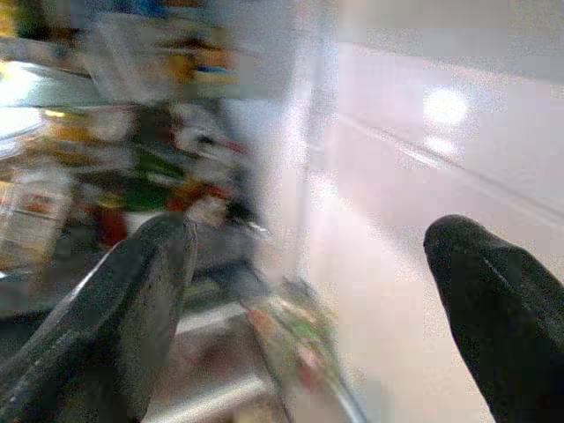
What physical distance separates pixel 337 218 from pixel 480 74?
24.9cm

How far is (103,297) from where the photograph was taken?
2.39 inches

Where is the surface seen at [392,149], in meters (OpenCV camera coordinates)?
(0.115, -0.059, 0.360)

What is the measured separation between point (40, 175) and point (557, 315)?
2.044 ft

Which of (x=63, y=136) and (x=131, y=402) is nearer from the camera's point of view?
(x=131, y=402)

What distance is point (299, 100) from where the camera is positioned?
1.744 feet

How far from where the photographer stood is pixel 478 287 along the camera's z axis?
0.076m

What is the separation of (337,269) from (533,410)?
426 millimetres

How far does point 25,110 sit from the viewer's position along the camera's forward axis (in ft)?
1.802

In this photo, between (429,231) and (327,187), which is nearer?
(429,231)

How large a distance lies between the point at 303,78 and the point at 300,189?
0.534 ft

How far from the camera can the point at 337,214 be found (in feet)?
1.543

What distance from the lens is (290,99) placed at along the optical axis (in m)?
0.549

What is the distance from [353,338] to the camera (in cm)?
47.1

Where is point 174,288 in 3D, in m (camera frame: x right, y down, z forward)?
(-0.024, 0.019, 0.083)

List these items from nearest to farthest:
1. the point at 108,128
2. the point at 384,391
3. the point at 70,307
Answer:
the point at 70,307
the point at 384,391
the point at 108,128

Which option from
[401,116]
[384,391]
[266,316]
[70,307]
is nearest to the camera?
[70,307]

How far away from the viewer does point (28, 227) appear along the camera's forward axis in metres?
0.544

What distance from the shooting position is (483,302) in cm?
7.4

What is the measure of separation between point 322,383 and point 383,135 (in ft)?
1.158

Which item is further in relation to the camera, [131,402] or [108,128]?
[108,128]

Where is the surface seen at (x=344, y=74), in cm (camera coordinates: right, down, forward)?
(7.6, -15.6, 41.9)
